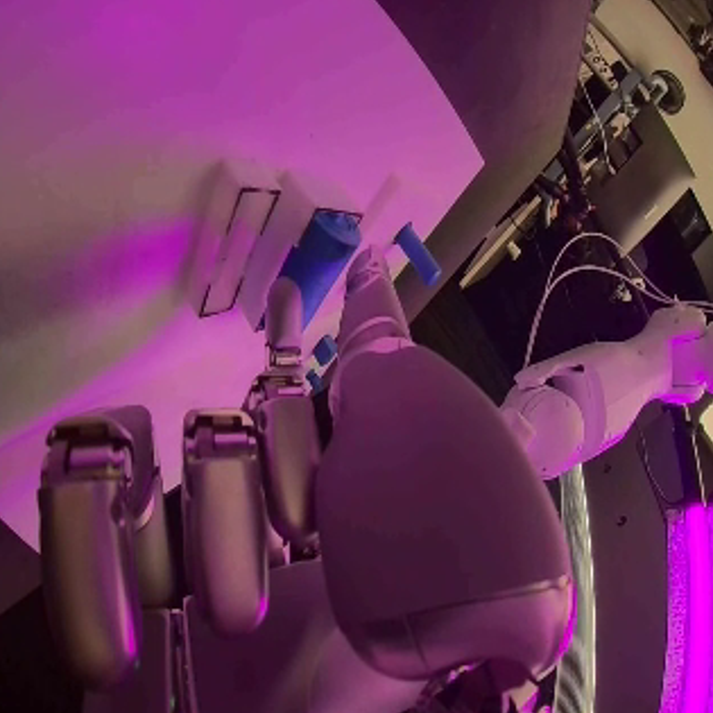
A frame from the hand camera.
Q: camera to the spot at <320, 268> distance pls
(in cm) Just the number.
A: 13.7
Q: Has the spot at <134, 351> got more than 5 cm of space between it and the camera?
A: yep
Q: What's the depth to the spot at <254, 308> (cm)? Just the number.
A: 14.8
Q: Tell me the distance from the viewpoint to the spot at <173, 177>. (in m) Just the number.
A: 0.082
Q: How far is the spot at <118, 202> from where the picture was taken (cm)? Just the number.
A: 7.2
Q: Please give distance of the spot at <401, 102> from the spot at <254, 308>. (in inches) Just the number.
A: 4.5
